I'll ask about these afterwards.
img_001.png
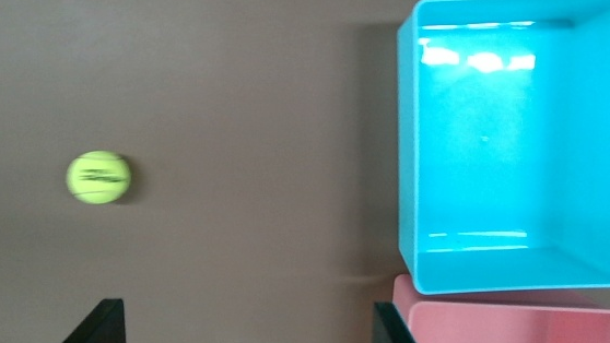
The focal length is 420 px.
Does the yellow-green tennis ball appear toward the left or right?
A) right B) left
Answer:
B)
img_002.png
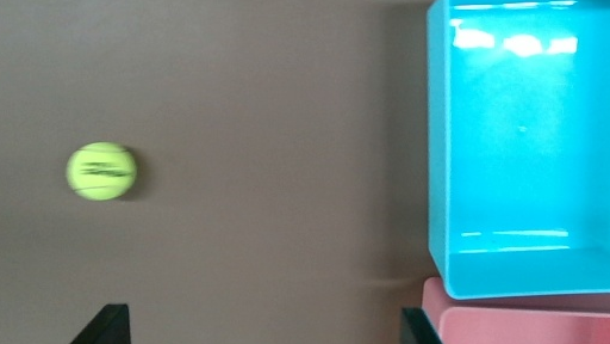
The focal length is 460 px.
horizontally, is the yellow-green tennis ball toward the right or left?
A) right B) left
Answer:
B)
